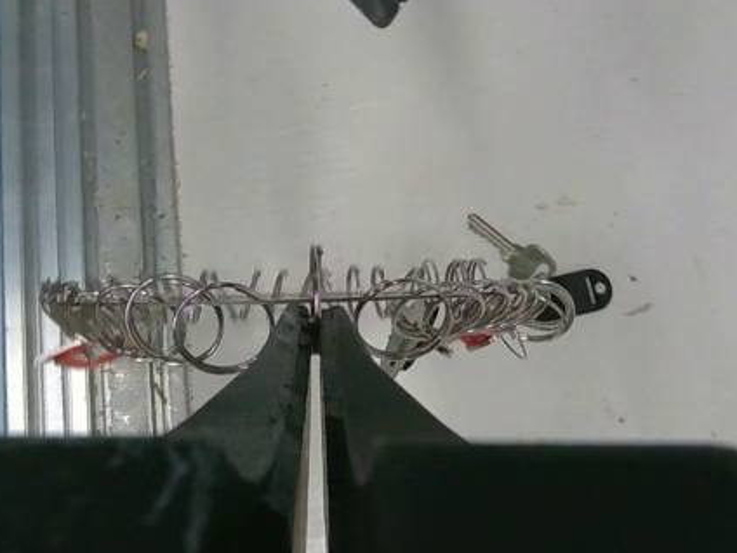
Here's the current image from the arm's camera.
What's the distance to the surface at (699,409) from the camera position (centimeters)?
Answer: 35.7
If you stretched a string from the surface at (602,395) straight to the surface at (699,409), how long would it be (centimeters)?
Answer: 5.1
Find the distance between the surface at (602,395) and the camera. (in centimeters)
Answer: 35.3
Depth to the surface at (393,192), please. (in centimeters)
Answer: 35.3
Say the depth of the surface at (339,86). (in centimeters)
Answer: 35.7
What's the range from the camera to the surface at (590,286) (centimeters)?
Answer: 35.7
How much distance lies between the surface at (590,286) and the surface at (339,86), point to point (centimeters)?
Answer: 16.7
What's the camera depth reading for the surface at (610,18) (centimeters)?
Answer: 37.9
